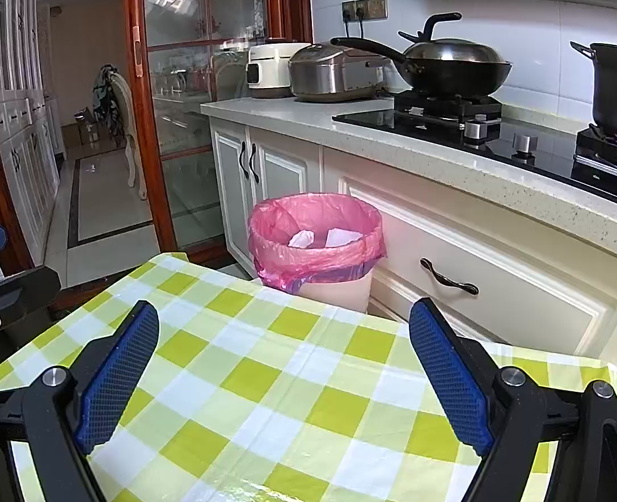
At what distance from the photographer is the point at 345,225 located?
28.72 inches

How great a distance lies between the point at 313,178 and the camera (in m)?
0.848

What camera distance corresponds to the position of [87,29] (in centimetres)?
375.9

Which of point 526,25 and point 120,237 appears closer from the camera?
point 526,25

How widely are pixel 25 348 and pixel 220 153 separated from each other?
110.2 centimetres

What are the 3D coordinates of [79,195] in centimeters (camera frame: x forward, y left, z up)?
(277.3, 215.7, 48.1)

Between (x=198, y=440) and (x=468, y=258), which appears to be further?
(x=468, y=258)

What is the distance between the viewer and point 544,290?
433 mm

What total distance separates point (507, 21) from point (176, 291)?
111.2 centimetres

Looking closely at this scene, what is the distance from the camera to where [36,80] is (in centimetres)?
226.9

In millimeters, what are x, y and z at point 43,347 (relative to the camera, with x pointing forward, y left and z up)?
(419, 407, -166)

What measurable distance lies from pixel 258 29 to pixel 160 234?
43.98 inches

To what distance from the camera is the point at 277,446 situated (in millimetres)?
326

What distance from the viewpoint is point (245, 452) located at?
0.318 meters

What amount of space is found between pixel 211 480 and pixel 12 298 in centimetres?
27.6

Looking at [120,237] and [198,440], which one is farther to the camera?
[120,237]

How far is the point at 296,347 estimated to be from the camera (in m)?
0.455

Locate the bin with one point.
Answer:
[316, 250]
